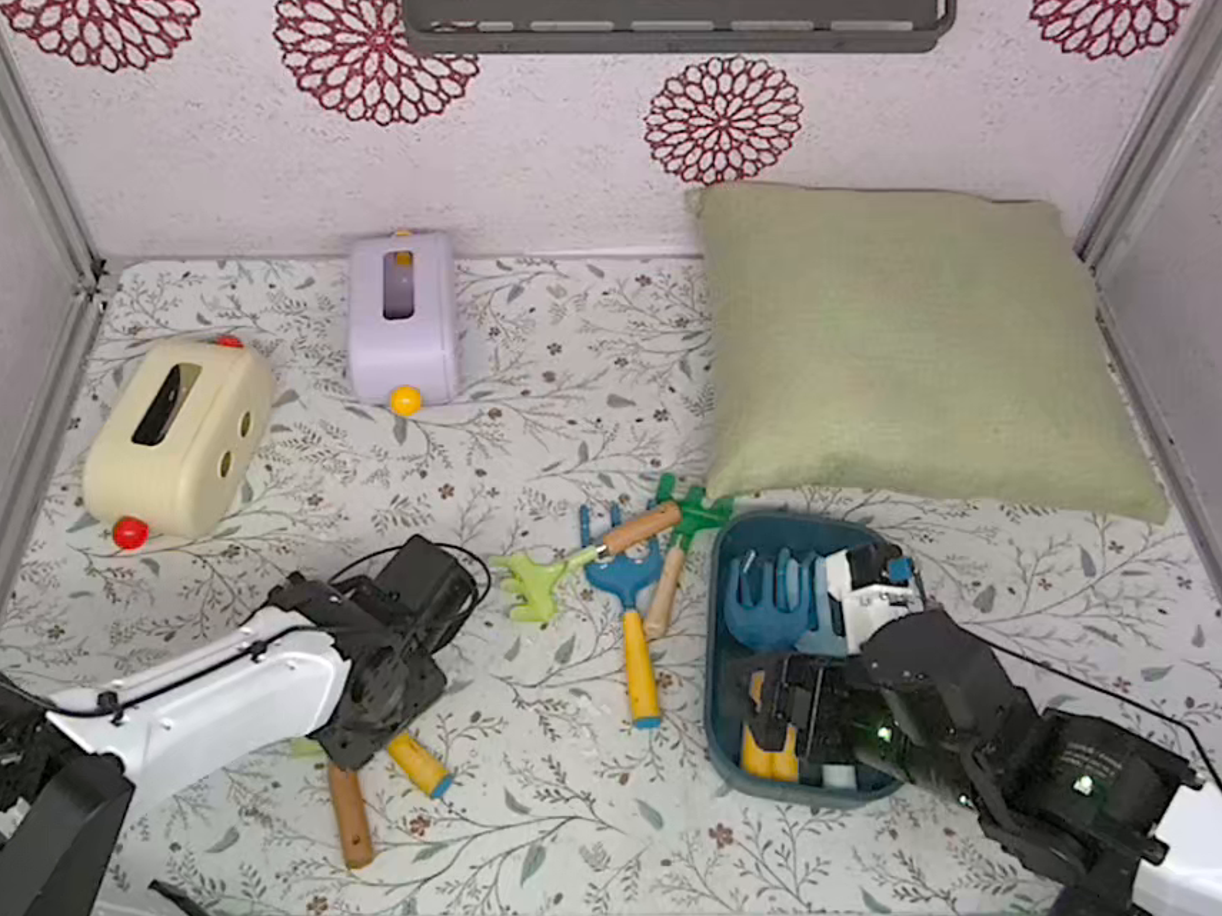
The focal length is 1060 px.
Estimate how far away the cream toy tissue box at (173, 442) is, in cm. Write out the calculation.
Endpoints: (89, 428), (257, 455)
Actual size ≈ 15.2 cm
Size in pixels = √((257 - 89)² + (455 - 428)²) = 170 px
Distance = focal length · actual size / size in pixels = 1060 · 15.2 / 170 = 94.8 cm
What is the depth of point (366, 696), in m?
0.648
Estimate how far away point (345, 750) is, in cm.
78.8
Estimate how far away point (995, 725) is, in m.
0.590
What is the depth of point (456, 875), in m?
0.822
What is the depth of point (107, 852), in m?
0.453
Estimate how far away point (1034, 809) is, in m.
0.564
